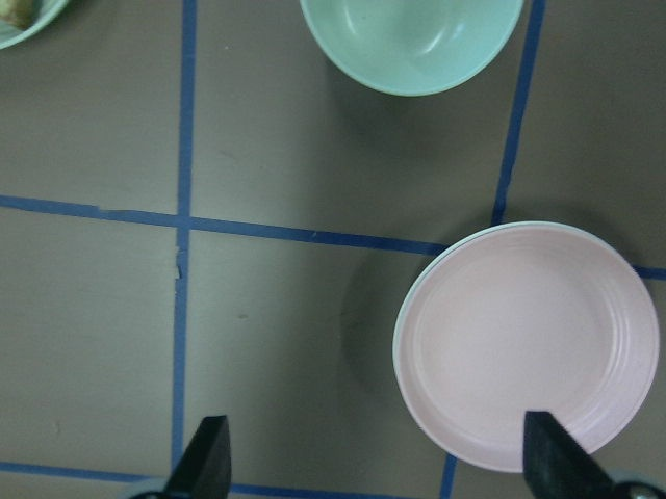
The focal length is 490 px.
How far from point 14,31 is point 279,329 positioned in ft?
0.97

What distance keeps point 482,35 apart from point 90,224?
325mm

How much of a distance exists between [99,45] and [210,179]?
122mm

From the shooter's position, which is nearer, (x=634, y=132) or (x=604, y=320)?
(x=634, y=132)

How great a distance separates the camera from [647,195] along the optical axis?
0.39 meters

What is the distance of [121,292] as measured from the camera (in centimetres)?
40.4

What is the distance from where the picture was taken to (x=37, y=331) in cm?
41.2

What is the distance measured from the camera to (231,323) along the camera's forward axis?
41.3cm

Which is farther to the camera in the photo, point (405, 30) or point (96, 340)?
point (96, 340)

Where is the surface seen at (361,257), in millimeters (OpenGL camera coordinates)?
(16, -7, -399)

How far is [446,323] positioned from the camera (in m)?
0.40

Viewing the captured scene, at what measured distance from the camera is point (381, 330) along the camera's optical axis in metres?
0.42

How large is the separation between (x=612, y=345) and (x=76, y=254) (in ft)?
1.46

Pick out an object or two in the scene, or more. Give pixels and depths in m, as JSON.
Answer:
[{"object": "pink plate", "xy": [526, 347], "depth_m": 0.414}]

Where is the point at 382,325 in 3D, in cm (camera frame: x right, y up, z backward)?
(3.5, -6.6, -41.6)

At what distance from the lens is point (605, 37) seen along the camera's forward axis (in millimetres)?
354

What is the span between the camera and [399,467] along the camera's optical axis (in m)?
0.45

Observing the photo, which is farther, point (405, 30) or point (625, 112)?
point (625, 112)
